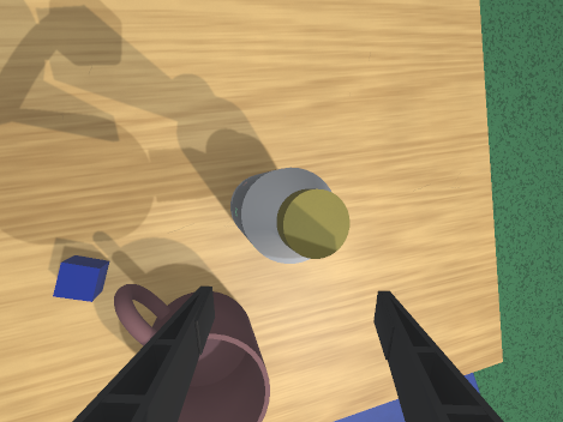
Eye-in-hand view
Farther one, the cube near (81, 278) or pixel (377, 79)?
pixel (377, 79)

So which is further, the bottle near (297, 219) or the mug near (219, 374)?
the mug

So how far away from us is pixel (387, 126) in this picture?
about 28.2 centimeters

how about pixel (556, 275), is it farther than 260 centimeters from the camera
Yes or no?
no

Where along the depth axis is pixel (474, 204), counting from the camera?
about 31.0 centimeters

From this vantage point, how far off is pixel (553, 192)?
about 122.1 centimeters

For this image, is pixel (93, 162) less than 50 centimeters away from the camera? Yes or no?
yes

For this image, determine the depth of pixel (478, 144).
about 30.6 centimeters

